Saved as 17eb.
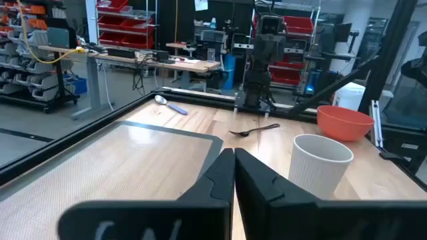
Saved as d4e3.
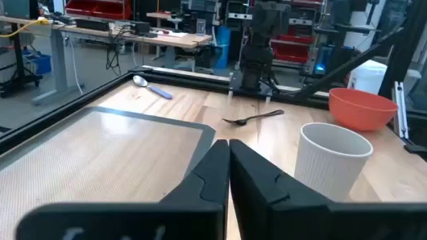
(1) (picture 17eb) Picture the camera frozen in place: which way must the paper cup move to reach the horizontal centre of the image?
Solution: left
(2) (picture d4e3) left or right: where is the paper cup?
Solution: right
